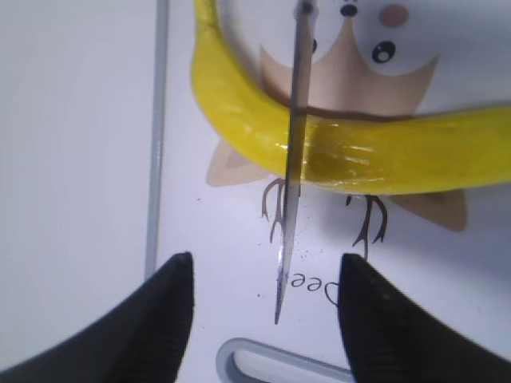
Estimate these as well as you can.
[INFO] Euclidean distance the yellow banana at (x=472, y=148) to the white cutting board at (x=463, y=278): 7.7cm.
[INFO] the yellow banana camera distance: 16.2cm.
